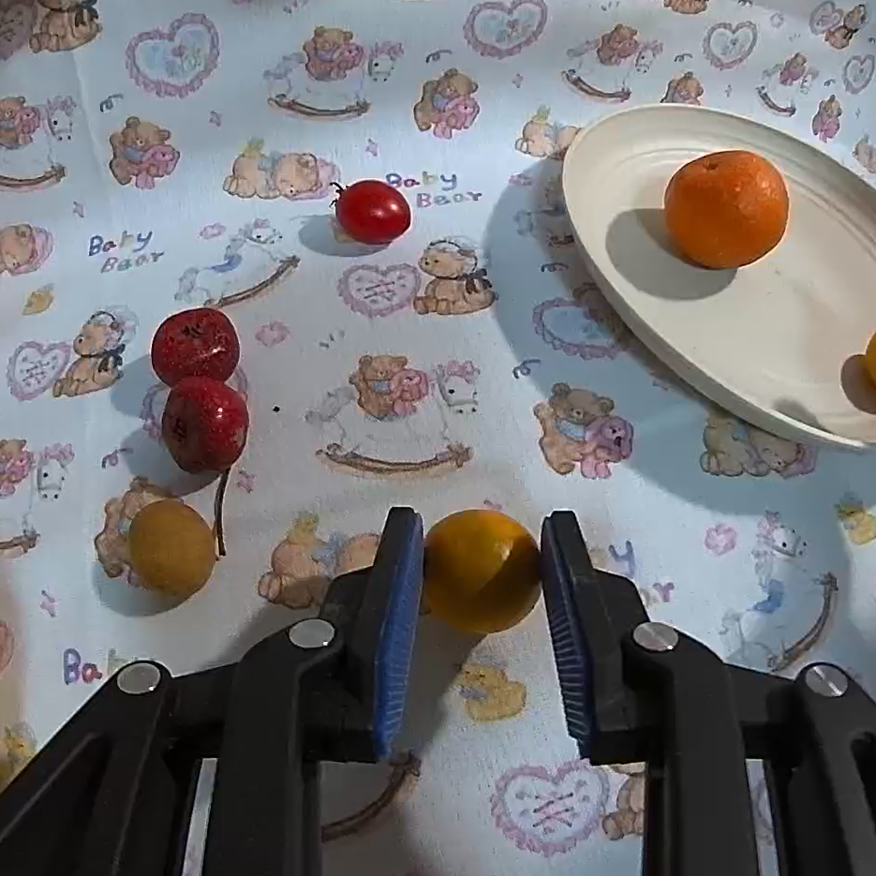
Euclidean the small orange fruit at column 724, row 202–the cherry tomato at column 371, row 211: 125 mm.
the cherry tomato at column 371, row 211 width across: 27 mm.
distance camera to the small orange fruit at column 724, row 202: 182 mm.
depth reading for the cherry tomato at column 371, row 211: 196 mm.
